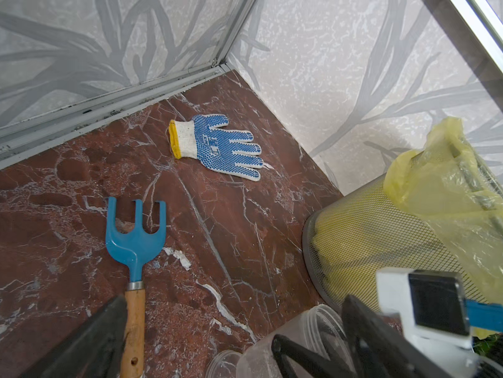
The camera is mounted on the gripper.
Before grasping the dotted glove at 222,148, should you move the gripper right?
No

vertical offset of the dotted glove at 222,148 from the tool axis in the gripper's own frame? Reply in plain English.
The TCP, moving up or down in the tool frame to center on the dotted glove at 222,148, needs to go 0.043m down.

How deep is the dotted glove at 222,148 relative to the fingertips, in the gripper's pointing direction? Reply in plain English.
The dotted glove at 222,148 lies ahead of the gripper tips, along the gripper axis, by 0.364m.

